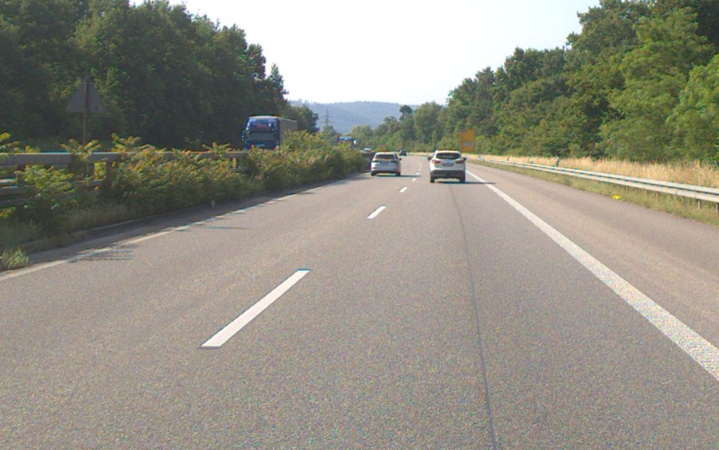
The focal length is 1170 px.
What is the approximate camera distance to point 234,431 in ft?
22.2

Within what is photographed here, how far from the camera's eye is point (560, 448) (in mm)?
6221

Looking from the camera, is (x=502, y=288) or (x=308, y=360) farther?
(x=502, y=288)

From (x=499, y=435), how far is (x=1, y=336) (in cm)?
516

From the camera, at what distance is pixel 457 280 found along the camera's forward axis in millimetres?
14227

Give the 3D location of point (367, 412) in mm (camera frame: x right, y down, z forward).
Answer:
(52, 1068, 7123)

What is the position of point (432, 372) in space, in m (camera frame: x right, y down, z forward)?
(0.52, 0.99, 8.32)

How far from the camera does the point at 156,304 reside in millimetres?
12158

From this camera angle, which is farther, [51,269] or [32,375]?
[51,269]

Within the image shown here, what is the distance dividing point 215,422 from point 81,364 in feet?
6.93

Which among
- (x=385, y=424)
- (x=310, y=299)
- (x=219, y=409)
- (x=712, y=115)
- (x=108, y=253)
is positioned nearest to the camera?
(x=385, y=424)

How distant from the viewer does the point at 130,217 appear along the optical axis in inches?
945

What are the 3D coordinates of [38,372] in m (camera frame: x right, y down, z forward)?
(-2.21, 0.97, 8.44)

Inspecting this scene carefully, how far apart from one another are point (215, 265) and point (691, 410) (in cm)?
987

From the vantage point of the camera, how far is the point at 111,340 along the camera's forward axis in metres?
9.81

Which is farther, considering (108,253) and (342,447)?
(108,253)

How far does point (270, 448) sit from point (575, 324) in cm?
517

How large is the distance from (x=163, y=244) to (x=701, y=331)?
1116cm

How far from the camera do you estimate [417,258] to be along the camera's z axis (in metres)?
17.1

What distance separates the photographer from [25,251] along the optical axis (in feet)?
58.1

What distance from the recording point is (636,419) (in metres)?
6.85

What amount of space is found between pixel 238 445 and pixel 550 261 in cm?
1103

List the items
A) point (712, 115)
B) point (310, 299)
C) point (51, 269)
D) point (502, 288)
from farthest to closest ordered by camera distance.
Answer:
point (712, 115) → point (51, 269) → point (502, 288) → point (310, 299)
